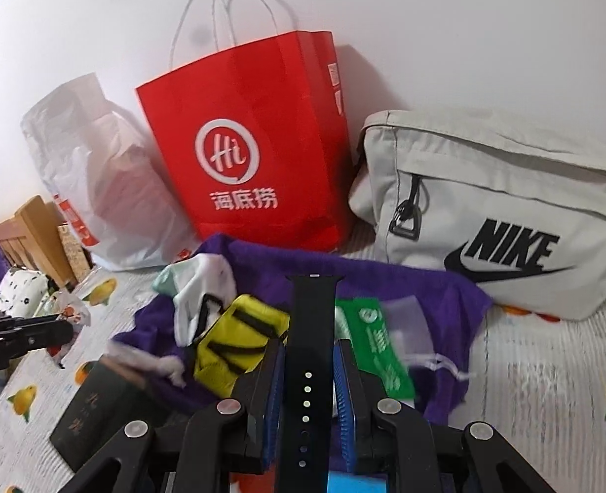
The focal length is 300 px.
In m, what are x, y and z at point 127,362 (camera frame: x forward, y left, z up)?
(0.239, 0.168, -0.106)

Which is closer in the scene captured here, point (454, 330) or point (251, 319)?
point (454, 330)

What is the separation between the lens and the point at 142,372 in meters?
0.238

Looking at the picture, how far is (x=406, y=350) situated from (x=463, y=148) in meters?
0.186

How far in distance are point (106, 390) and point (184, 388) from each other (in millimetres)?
80

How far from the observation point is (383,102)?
0.359 meters

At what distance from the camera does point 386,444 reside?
0.214ft

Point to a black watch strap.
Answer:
(308, 379)

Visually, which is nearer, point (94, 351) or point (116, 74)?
point (94, 351)

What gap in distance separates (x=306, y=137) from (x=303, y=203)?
80mm

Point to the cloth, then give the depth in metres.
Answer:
(402, 275), 0.300 metres

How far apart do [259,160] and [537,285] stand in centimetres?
32.3

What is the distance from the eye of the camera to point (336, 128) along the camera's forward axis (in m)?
0.340

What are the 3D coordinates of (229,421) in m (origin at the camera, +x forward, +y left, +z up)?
(0.069, 0.020, -0.046)

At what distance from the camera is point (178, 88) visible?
30.0 centimetres

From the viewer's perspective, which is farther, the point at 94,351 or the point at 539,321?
the point at 94,351

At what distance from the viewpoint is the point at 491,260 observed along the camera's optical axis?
24.7cm

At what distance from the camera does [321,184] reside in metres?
0.333

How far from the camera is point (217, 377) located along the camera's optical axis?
0.818ft
